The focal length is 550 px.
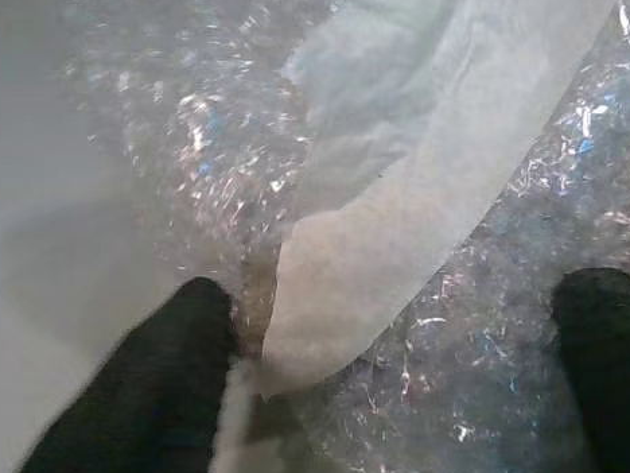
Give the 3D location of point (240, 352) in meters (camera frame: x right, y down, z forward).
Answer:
(-0.014, 0.023, 0.106)

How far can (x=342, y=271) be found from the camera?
0.279ft

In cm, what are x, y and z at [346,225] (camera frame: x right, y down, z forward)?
(0.5, -0.1, 8.4)

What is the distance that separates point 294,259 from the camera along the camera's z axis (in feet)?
0.279

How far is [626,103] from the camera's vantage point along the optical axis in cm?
9.2

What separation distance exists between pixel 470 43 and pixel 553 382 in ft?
0.192

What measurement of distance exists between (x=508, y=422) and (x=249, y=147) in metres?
0.068

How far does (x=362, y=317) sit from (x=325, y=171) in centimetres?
2.7

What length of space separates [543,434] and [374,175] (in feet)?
0.167

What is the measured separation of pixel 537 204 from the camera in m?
0.093

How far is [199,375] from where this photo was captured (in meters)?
0.081

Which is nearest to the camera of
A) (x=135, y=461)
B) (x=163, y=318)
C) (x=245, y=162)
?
(x=135, y=461)

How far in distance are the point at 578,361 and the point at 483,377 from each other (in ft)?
0.050

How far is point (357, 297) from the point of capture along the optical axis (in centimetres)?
8.6

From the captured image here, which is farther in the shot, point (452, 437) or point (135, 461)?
point (452, 437)

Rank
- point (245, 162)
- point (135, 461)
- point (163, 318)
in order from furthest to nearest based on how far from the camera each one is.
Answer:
point (245, 162)
point (163, 318)
point (135, 461)

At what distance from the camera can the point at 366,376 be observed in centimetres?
9.4

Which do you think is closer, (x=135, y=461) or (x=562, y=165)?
(x=135, y=461)

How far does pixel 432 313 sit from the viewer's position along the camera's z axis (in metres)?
0.092

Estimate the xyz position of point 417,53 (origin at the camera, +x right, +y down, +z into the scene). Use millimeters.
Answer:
(18, -32, 97)

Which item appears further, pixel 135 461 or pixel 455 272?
pixel 455 272

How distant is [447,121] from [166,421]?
6.1cm

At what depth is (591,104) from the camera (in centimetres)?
9.1
